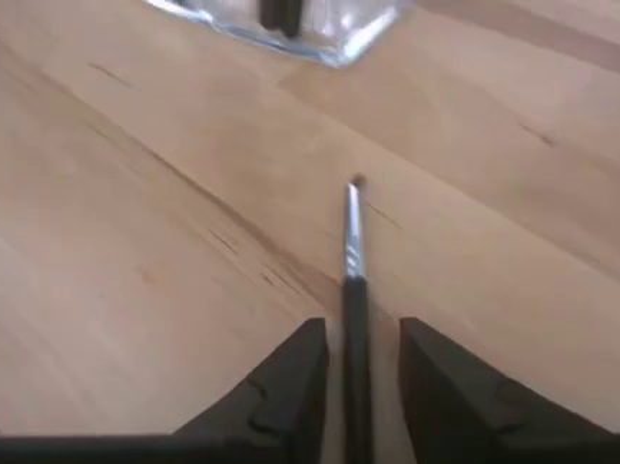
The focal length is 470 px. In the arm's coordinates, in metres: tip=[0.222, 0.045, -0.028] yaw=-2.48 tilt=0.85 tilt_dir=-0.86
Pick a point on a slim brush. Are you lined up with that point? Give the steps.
Slim brush: pixel (352, 258)
Going straight down, the gripper lands at: (365, 339)
Gap right in the picture ≈ -0.003 m
Gap up in the picture ≈ 0.019 m
Picture right, in the arm's axes = (cos(yaw), sin(yaw)) = (cos(-2.48), sin(-2.48)) = (-0.789, -0.614)
Picture up, in the arm's axes = (-sin(yaw), cos(yaw)) = (0.614, -0.789)
Move = gap right · picture right + gap up · picture up = -0.003 · (-0.789, -0.614) + 0.019 · (0.614, -0.789) = (0.014, -0.013) m
Goal = tip + move = (0.222, 0.045) + (0.014, -0.013) = (0.236, 0.032) m
Distance to move = √(0.014² + (-0.013)²) = 0.019 m
Lined up (within 0.02 m)? 0.019 < 0.02, so yes
